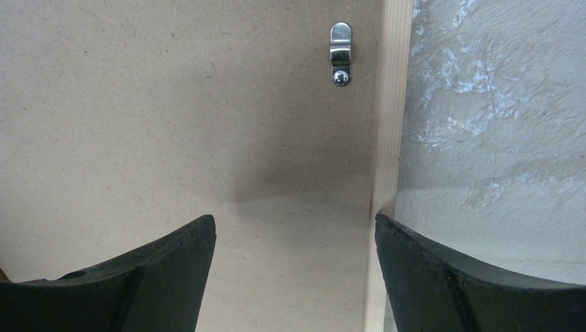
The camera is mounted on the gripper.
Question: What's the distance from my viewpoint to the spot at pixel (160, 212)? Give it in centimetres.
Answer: 18.9 centimetres, roughly.

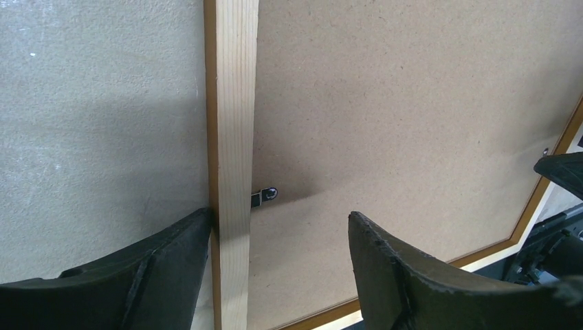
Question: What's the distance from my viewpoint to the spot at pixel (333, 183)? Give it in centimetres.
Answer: 18.0 centimetres, roughly.

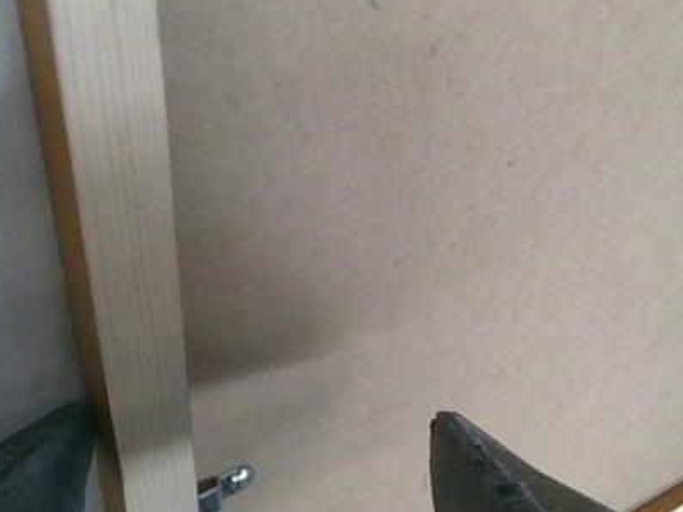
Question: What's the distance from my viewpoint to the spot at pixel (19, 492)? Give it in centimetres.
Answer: 10.1 centimetres, roughly.

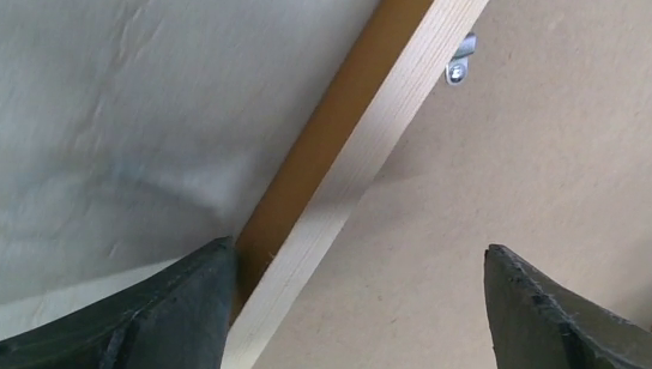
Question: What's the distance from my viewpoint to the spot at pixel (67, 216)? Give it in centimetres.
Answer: 13.5 centimetres, roughly.

